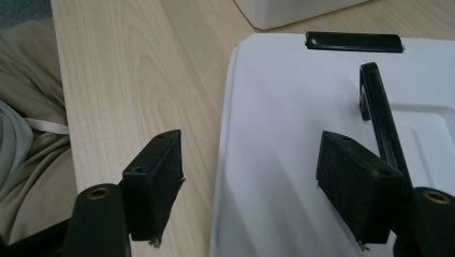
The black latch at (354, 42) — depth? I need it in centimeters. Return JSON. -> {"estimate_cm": 16.8}
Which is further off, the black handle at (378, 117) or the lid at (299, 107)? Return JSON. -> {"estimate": "lid"}
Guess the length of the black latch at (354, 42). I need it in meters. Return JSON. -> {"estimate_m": 0.068}
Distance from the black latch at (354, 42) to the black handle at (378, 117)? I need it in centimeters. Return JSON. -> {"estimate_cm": 9.7}
